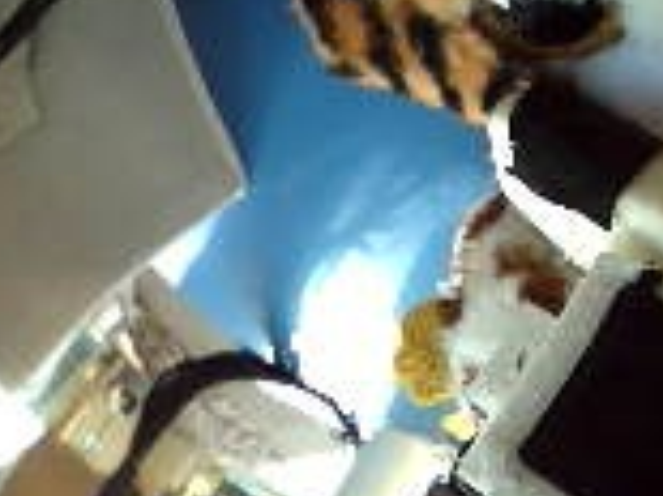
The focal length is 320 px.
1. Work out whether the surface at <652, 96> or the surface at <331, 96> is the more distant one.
The surface at <331, 96>.
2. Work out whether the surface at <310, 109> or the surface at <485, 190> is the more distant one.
The surface at <310, 109>.
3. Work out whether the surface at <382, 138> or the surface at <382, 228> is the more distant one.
The surface at <382, 228>.
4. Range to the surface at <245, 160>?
20 centimeters.
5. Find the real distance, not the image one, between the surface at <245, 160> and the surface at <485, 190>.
13 centimeters.
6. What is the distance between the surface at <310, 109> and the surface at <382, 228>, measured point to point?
6 centimeters.
